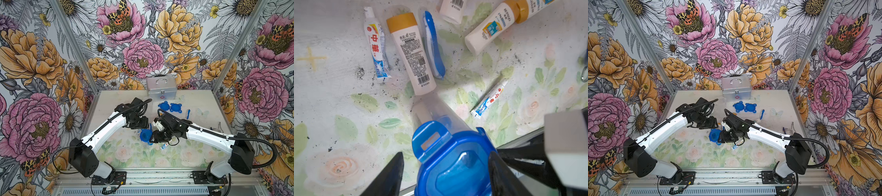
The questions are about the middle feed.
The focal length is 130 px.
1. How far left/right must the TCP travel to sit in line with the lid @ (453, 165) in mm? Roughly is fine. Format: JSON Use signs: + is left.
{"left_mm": -5}
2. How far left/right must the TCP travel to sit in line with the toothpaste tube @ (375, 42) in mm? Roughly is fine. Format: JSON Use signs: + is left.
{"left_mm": 104}
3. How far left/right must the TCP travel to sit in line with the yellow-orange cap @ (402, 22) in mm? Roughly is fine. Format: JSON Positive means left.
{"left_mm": 64}
